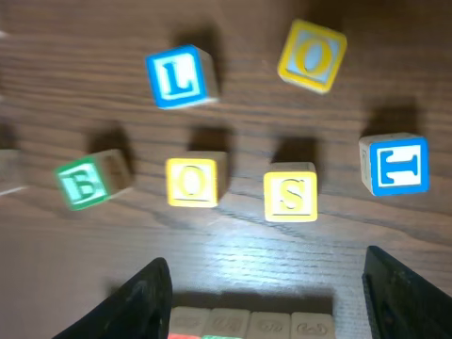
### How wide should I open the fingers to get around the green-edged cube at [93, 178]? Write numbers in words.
one inch

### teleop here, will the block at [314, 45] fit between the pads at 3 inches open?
yes

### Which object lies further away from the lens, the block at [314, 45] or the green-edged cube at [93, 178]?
the green-edged cube

